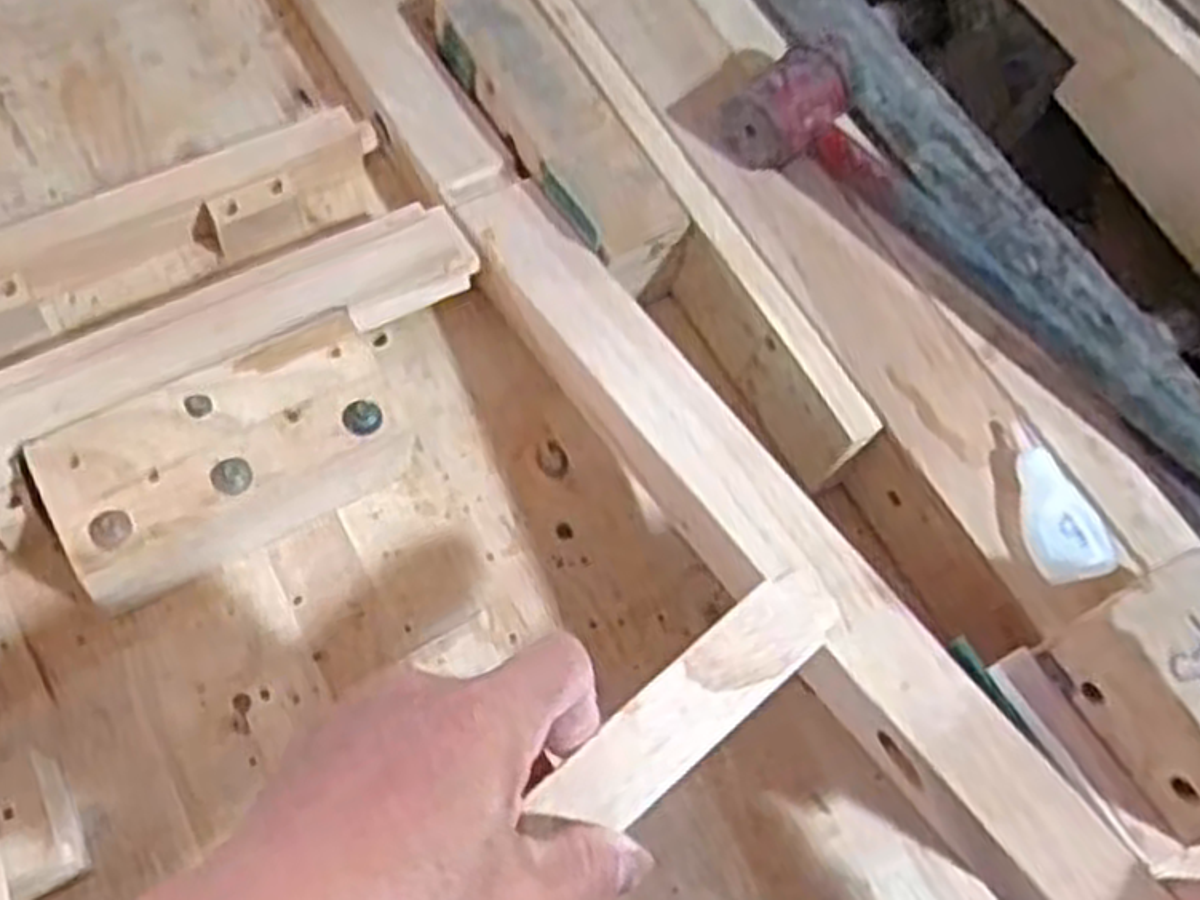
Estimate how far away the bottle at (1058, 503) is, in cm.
53.9
